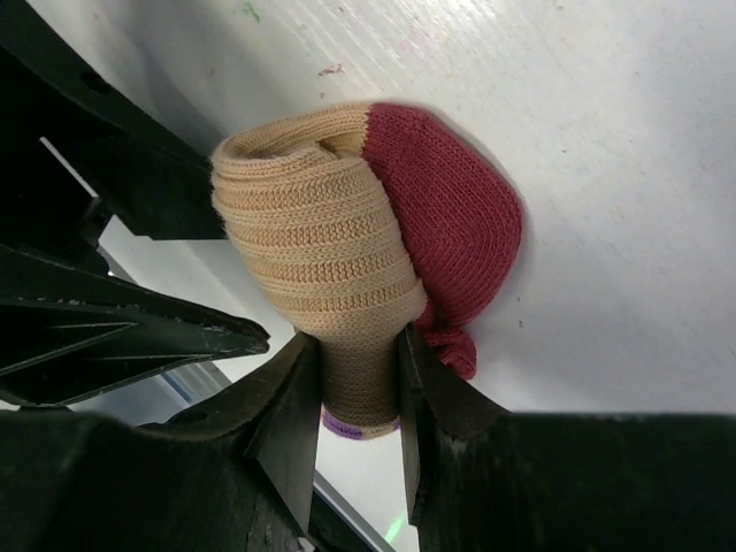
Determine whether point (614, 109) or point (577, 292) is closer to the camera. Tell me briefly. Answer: Point (614, 109).
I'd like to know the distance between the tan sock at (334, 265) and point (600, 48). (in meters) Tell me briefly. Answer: Straight line: 0.077 metres.
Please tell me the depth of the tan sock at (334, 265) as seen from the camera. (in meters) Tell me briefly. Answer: Somewhere near 0.116 metres.
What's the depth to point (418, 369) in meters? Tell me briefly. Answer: 0.099 metres, roughly.
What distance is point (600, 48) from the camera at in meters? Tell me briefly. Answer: Somewhere near 0.094 metres.
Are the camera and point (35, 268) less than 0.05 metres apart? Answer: no
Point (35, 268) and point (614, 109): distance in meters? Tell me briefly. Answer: Straight line: 0.147 metres.
